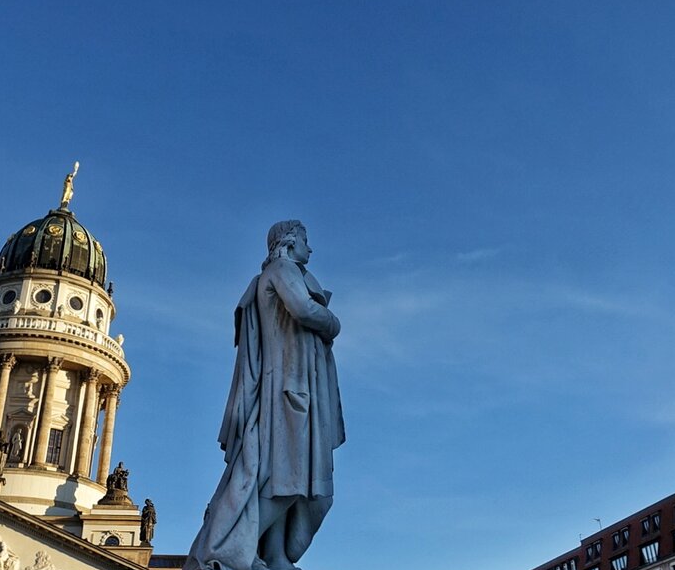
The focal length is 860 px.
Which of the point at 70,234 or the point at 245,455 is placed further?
the point at 70,234

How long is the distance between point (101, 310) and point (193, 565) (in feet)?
190

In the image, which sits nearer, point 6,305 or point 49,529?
point 49,529

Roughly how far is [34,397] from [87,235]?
48.5 ft

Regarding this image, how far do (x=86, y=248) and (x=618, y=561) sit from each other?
1865 inches

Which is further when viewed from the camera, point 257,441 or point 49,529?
point 49,529

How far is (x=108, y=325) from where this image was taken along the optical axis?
61674 mm

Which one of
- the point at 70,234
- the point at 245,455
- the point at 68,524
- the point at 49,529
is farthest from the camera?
the point at 70,234

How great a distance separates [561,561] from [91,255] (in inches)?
1945

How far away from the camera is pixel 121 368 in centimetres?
5957

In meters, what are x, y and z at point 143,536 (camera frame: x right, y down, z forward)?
(-11.07, 14.29, 49.59)

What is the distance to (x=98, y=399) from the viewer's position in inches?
2294

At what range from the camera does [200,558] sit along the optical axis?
5259 millimetres

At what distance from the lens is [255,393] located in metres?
5.91

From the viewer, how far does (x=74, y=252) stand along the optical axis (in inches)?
2435

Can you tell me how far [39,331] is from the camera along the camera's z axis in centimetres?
5482

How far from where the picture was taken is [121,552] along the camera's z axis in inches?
1837

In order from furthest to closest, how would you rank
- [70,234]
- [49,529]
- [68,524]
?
[70,234]
[68,524]
[49,529]

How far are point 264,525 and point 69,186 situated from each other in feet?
224

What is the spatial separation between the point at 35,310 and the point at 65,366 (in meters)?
4.44

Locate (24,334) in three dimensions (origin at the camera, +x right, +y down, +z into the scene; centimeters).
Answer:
(-2000, 316, 5473)

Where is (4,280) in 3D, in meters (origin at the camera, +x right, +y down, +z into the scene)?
(-23.02, -0.29, 58.96)

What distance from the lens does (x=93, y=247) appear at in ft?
209
